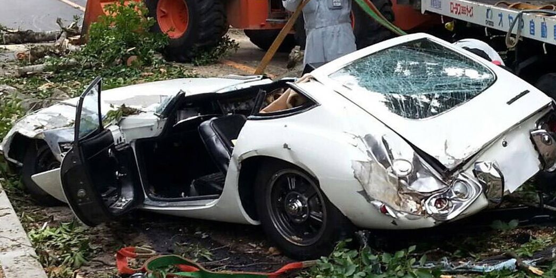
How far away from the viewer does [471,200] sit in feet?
16.2

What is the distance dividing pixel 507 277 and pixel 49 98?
6.64 metres

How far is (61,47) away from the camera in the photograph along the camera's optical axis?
13741mm

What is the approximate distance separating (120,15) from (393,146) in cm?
827

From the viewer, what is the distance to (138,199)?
6.04 m

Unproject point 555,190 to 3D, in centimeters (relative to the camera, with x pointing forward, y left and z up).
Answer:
(634, -190, -35)

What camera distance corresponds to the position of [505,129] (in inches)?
205

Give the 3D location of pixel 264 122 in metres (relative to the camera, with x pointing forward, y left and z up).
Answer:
(5.42, 0.08, 0.10)

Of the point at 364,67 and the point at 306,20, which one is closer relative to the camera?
the point at 364,67

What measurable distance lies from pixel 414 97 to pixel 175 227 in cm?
202

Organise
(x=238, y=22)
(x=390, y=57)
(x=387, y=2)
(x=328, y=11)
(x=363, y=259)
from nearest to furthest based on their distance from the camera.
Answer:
(x=363, y=259)
(x=390, y=57)
(x=328, y=11)
(x=387, y=2)
(x=238, y=22)

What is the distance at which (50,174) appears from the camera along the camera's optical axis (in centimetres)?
630

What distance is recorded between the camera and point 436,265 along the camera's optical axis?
4996 millimetres

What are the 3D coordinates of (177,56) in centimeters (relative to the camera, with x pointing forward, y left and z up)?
(1306, 141, 116)

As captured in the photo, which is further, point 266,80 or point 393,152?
point 266,80

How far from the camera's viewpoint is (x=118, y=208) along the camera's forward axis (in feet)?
19.4

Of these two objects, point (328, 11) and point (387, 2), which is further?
point (387, 2)

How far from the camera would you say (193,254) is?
583 cm

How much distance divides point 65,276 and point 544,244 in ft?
9.14

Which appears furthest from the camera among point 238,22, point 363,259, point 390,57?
point 238,22

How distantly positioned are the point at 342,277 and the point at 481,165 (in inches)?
40.0

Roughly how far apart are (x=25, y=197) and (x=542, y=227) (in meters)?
3.90

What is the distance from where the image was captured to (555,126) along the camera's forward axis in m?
5.64
